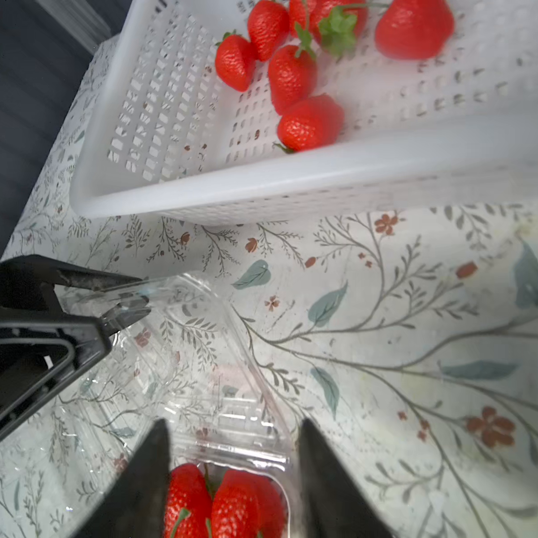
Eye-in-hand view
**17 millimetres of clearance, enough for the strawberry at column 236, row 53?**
No.

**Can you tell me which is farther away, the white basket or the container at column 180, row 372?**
The container.

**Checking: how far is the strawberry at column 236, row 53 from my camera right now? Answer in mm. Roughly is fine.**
253 millimetres.

